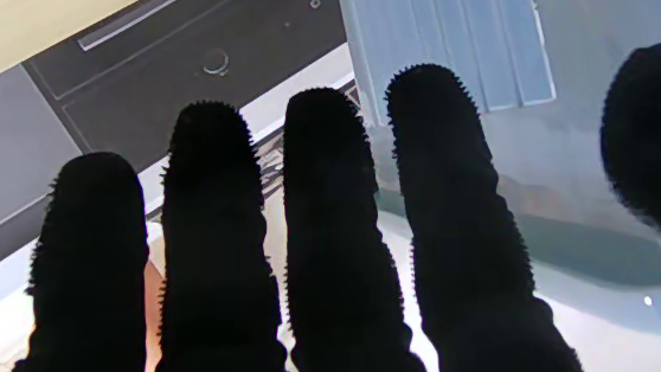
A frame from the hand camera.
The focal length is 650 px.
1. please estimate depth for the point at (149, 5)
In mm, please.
~494 millimetres
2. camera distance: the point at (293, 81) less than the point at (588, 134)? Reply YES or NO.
NO
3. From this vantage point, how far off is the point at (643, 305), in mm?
~132 millimetres
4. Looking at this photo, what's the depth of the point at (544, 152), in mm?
~183 millimetres
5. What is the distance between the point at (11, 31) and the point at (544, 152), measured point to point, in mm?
~324 millimetres
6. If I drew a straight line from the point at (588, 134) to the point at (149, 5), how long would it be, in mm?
~408 millimetres
